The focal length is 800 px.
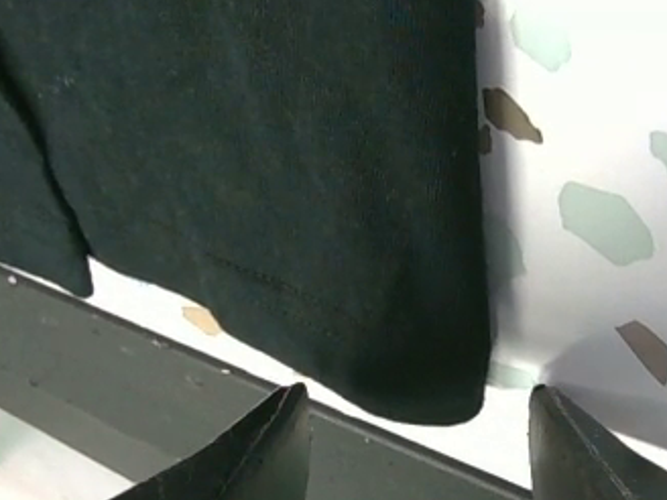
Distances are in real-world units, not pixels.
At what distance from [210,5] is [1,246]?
121mm

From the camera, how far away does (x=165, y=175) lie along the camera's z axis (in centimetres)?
16.3

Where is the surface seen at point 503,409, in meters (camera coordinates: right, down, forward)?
(0.034, 0.032, 0.157)

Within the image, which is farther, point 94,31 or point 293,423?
point 94,31

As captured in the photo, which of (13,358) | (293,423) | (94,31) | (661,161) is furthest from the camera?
(13,358)

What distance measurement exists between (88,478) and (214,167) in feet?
0.900

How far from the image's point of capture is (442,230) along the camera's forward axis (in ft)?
0.408

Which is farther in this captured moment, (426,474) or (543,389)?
(426,474)

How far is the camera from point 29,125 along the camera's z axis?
0.179m

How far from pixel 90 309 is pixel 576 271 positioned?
0.557ft

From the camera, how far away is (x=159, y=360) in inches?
9.47

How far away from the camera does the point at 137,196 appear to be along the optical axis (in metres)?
0.174

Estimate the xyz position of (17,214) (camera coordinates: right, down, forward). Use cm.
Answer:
(-7.6, -0.8, 20.4)

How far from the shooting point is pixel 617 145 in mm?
103

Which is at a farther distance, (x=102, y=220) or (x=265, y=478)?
(x=102, y=220)

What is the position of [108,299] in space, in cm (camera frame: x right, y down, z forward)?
(-6.4, 1.5, 23.6)

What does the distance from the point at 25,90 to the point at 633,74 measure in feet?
0.419

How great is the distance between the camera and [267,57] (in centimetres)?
12.6

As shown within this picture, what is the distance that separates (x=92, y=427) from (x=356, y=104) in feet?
0.792

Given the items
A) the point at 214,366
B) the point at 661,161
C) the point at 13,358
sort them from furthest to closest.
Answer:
1. the point at 13,358
2. the point at 214,366
3. the point at 661,161

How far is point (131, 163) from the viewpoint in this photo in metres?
0.168

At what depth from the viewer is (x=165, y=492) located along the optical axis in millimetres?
92

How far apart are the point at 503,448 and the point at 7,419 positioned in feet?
0.991
